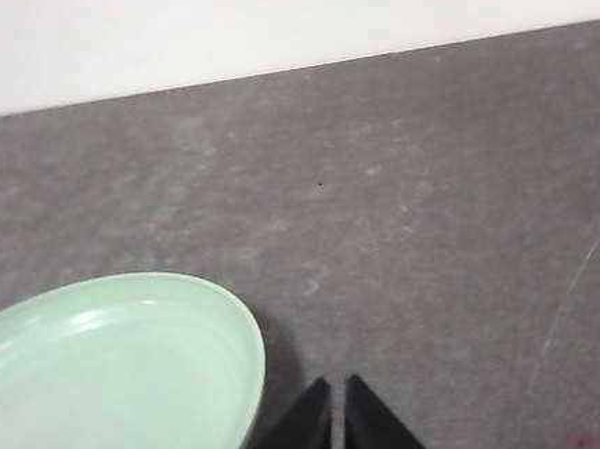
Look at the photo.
how far do I still have to push forward to be even with the green plate at (62, 423)
Spell it out.
Answer:
fourteen centimetres
If I want the fingers aimed exactly at the green plate at (62, 423), how do I shift them without going forward? Spell it out.
Answer:
thirteen centimetres to the left, then eleven centimetres down
